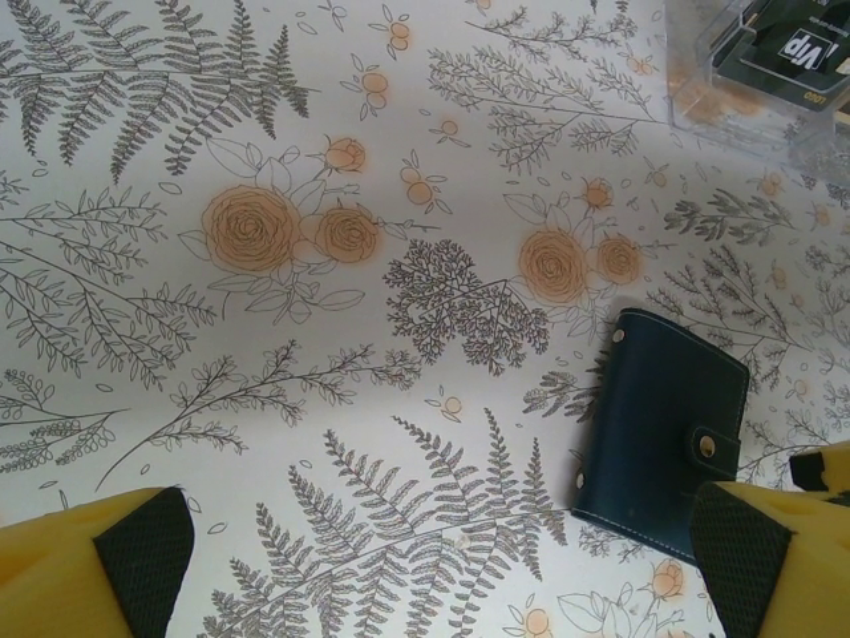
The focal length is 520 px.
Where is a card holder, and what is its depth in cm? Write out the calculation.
Pixel: (666, 425)
Edges: (642, 542), (691, 332)
Apparent span = √((691 - 642)² + (542 - 332)²) = 216 px
Physical span ≈ 10.5 cm
Distance from the camera = focal length · physical span / apparent span = 520 · 10.5 / 216 = 25.3 cm
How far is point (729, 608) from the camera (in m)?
0.083
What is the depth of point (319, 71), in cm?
24.9
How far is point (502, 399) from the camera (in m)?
0.241
